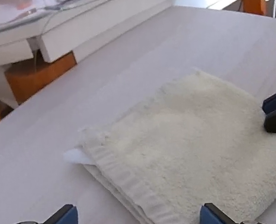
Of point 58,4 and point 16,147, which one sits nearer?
point 16,147

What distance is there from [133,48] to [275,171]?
27.9 cm

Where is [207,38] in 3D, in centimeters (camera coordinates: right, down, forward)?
(9.8, -10.7, 38.1)

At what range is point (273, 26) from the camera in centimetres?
38.1

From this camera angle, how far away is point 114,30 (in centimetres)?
42.5

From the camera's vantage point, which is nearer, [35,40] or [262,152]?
[262,152]

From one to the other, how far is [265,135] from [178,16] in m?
0.325

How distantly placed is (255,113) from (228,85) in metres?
0.045

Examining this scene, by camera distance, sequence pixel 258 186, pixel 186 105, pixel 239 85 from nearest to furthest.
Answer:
pixel 258 186 < pixel 186 105 < pixel 239 85

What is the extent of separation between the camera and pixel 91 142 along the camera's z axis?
0.227m

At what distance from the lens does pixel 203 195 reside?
16.8 centimetres

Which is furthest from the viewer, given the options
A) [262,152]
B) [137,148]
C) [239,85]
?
[239,85]

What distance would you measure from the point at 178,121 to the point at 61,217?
13.6 centimetres

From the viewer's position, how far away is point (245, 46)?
0.344 meters

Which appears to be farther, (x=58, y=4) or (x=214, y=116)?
(x=58, y=4)

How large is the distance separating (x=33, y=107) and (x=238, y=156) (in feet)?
0.808

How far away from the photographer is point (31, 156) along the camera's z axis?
0.833 feet

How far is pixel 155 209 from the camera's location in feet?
0.540

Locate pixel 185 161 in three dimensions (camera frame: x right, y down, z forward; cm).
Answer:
(3.4, 3.5, 19.3)

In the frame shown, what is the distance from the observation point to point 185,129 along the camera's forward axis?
22.2cm

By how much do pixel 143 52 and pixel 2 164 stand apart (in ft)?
0.765

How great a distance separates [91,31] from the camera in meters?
0.380

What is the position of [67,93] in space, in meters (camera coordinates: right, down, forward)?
(-0.085, -0.024, 0.333)
